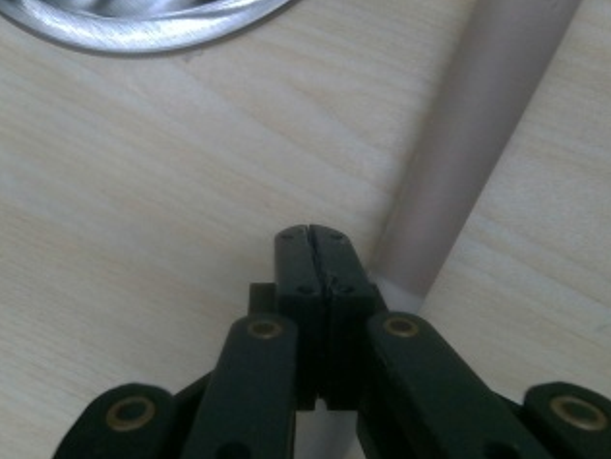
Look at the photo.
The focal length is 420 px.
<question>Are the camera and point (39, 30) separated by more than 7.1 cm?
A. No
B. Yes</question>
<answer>B</answer>
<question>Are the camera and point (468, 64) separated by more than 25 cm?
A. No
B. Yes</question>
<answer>A</answer>
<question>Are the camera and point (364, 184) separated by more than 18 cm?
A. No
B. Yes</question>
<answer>A</answer>
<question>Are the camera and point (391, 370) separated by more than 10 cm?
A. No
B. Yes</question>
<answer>A</answer>
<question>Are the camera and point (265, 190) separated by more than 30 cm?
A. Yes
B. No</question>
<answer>B</answer>
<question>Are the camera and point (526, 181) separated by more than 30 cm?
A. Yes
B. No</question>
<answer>B</answer>
